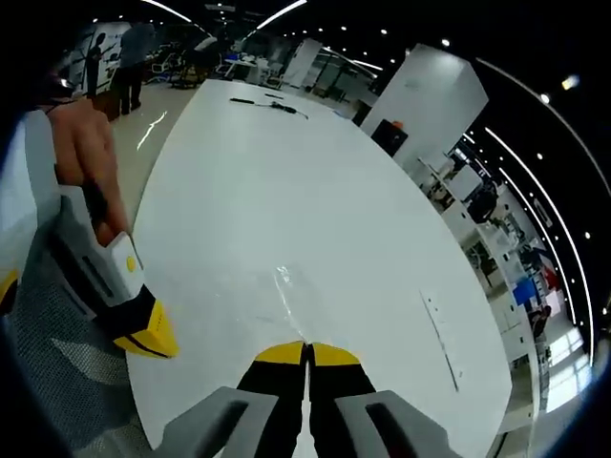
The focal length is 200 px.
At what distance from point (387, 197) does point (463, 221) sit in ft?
5.382

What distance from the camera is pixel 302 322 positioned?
27.5 cm

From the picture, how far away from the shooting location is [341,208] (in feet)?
1.623

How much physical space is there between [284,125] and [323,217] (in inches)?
20.49

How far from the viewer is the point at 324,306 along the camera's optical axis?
0.306m

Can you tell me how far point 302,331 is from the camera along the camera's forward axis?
0.267 m

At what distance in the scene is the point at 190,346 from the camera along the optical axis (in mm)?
190

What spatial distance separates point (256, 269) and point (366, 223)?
323 millimetres

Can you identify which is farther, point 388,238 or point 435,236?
point 435,236

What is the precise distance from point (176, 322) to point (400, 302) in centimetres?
40.7

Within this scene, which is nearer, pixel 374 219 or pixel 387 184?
pixel 374 219

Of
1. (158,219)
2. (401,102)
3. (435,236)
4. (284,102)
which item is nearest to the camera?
(158,219)

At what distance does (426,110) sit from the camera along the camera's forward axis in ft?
5.605

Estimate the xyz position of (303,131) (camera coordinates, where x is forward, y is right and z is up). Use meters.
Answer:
(0.756, -0.013, 0.478)

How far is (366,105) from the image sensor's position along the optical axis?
8.133ft

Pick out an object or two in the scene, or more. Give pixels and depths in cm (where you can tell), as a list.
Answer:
- clear zip bag (285, 286)
- white table (285, 162): 52.3 cm

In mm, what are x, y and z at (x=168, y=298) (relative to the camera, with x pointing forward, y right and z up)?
(210, -177, -69)

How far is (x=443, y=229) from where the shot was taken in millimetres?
814
